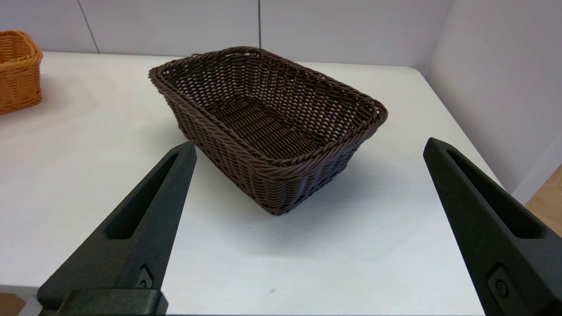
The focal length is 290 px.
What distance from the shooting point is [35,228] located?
0.305m

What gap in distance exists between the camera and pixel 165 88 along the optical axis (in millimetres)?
349

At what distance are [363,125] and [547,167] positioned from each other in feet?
0.791

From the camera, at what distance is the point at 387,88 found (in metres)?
0.582

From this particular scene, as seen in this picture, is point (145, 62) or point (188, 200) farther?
point (145, 62)

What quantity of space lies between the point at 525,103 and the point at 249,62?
394 millimetres

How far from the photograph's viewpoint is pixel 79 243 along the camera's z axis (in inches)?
11.47

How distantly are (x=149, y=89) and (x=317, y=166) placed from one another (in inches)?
17.04

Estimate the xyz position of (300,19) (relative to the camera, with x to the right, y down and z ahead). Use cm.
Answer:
(4.1, -29.2, 61.4)

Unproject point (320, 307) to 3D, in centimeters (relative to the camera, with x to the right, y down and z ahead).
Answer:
(3.4, 12.8, 24.5)

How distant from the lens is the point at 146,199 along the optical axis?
0.089 m

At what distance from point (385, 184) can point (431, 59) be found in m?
0.434

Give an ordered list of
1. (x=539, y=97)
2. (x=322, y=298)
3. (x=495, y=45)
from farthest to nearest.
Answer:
(x=495, y=45) > (x=539, y=97) > (x=322, y=298)

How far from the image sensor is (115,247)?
0.070 meters

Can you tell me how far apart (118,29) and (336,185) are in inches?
24.18

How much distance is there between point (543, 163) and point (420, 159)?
135 millimetres

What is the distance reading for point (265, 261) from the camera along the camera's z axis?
27.8 cm

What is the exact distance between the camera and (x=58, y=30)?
0.662 m

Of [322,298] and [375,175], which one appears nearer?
[322,298]

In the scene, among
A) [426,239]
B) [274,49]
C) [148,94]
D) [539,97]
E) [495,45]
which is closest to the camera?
[426,239]

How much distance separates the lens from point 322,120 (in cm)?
40.4

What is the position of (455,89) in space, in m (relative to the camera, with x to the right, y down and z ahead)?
(0.331, -0.129, 0.543)

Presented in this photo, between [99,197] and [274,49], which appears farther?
[274,49]
